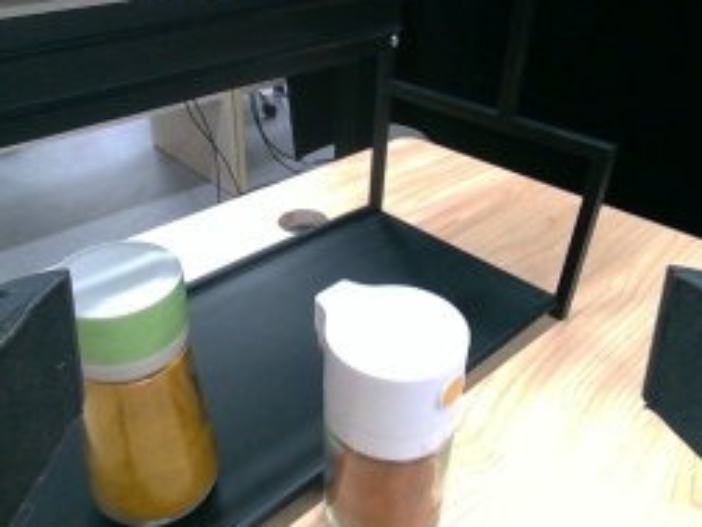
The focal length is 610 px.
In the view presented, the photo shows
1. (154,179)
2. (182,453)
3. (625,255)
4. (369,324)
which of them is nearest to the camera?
(369,324)

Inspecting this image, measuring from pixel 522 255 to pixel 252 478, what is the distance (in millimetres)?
335

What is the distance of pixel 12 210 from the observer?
192.1cm

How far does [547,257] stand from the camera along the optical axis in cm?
55.8

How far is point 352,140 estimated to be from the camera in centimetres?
177.3

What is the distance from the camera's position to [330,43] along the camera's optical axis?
45.2 cm

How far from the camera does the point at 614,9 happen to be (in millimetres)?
941

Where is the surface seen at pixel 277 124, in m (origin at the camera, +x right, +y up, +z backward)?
(-0.322, 0.598, -2.576)

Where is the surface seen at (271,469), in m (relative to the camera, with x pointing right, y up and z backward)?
(-0.045, -0.116, -0.338)

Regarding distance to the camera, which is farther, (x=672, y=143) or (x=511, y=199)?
(x=672, y=143)

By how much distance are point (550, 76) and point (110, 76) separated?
2.866 feet

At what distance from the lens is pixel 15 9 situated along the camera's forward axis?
133.0 centimetres

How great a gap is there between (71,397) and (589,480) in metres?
0.338

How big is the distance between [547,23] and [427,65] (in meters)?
0.368

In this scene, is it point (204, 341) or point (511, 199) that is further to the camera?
point (511, 199)

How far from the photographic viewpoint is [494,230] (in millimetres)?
598

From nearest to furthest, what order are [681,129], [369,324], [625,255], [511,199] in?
1. [369,324]
2. [625,255]
3. [511,199]
4. [681,129]

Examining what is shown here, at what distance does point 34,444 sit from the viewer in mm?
79

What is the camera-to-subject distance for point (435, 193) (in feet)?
2.171

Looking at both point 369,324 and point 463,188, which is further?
point 463,188

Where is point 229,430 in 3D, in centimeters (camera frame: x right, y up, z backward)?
(-7.3, -10.0, -36.0)

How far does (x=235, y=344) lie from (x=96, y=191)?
185.0cm

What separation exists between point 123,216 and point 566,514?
1.805 m
